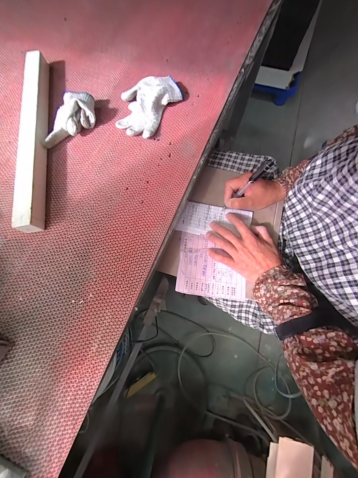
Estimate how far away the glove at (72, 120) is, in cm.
40.2
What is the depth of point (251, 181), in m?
0.35
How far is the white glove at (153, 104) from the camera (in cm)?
42.0
